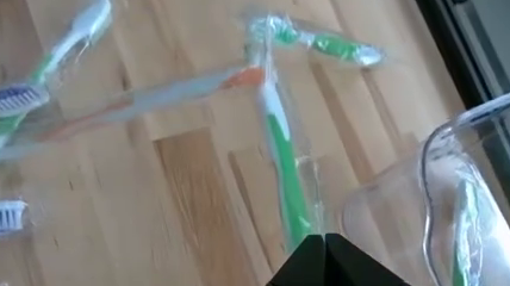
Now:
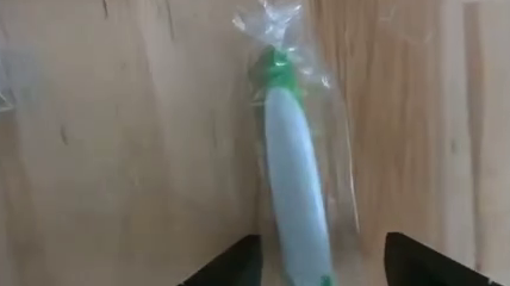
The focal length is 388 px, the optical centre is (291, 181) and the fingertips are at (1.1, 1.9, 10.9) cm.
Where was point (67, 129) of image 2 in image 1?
[57, 239]
